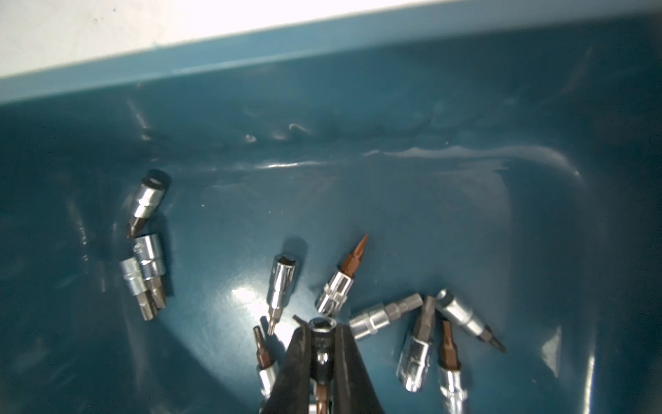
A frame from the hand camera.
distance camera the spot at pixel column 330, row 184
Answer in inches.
roughly 4 inches

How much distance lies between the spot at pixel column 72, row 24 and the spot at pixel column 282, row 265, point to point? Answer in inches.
roughly 6 inches

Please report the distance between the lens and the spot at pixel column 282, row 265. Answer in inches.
roughly 4 inches

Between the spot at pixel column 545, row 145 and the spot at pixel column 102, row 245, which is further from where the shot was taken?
the spot at pixel column 102, row 245

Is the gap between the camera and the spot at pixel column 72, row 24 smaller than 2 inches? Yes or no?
no

